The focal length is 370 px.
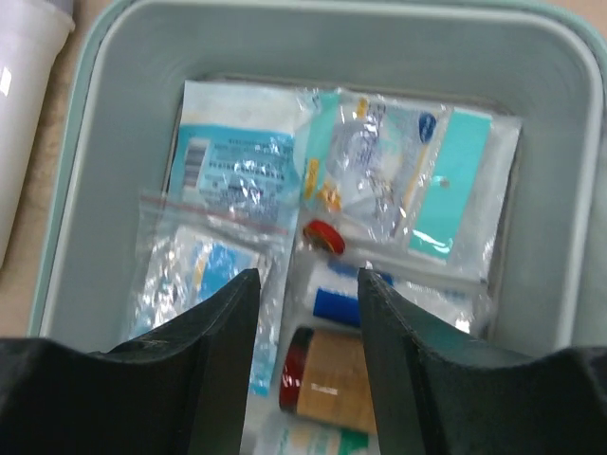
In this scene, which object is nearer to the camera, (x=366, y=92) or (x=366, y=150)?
(x=366, y=150)

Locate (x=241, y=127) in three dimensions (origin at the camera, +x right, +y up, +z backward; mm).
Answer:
(-41, 62, -218)

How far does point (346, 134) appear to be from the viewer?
194 mm

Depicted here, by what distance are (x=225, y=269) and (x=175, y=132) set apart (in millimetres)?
97

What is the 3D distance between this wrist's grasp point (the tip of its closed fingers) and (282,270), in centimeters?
5.6

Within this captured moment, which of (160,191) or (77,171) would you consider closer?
(77,171)

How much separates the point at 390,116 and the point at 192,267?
133 millimetres

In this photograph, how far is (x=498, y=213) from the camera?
0.195 meters

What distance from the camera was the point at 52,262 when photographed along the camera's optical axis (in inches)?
6.75

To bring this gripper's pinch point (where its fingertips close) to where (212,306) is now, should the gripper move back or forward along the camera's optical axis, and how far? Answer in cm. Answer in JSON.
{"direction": "back", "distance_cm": 4.7}

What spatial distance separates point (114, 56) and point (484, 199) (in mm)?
200

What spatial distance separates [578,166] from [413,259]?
0.080m

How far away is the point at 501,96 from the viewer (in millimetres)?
192

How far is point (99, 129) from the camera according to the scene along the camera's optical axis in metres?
0.179

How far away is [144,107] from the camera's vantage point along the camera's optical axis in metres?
0.207

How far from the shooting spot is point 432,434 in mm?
67

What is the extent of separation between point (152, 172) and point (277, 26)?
4.28 inches

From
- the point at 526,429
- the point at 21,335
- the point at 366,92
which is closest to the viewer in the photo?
the point at 526,429

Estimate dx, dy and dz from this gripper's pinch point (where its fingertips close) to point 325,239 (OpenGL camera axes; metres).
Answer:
(0.009, 0.015, -0.050)

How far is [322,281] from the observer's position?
0.194 meters

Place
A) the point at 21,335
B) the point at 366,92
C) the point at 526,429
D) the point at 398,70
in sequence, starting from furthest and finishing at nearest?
the point at 21,335
the point at 366,92
the point at 398,70
the point at 526,429

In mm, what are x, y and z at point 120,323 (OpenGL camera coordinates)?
(-109, -52, -212)

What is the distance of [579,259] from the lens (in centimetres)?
13.3

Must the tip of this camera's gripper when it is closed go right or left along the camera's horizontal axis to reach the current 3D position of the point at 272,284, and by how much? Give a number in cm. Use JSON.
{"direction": "left", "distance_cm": 1.9}

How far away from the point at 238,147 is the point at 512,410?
0.646 feet

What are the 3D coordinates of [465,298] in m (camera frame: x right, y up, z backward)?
(0.077, -0.033, -0.186)

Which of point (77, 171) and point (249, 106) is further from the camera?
point (249, 106)
